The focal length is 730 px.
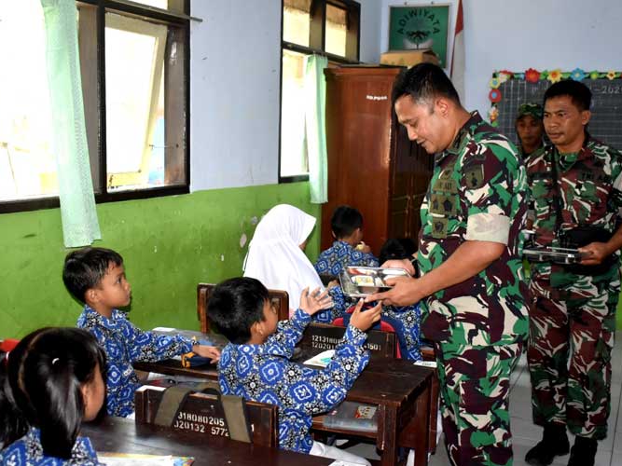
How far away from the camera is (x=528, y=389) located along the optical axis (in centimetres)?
459

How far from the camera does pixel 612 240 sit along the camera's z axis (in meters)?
3.20

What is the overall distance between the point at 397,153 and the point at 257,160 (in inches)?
59.9

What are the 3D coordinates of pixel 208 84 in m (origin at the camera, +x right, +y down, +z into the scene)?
(-0.65, -0.94, 4.64)

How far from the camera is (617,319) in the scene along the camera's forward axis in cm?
627

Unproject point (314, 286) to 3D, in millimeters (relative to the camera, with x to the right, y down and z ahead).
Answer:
(23, 323, 4414)

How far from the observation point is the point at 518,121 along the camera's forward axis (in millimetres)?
5193

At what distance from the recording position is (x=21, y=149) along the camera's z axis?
136 inches

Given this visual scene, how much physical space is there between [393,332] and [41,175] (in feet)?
6.17

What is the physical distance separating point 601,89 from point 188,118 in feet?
12.4

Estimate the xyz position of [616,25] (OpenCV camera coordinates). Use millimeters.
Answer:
(2633, -1786, 6269)

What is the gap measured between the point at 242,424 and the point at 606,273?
2015mm

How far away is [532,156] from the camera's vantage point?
11.3ft

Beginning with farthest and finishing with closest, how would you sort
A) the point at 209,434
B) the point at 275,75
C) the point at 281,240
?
1. the point at 275,75
2. the point at 281,240
3. the point at 209,434

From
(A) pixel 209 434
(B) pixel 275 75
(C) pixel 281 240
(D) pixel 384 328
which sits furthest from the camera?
(B) pixel 275 75

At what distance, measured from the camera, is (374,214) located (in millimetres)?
6201

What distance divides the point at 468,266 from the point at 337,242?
9.01ft

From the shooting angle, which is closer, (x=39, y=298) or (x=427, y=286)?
(x=427, y=286)

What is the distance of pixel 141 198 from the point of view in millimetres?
4106

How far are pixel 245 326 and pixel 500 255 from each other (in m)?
0.87

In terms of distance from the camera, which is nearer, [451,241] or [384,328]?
[451,241]

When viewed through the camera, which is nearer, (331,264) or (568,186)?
(568,186)

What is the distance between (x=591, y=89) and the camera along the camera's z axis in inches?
250
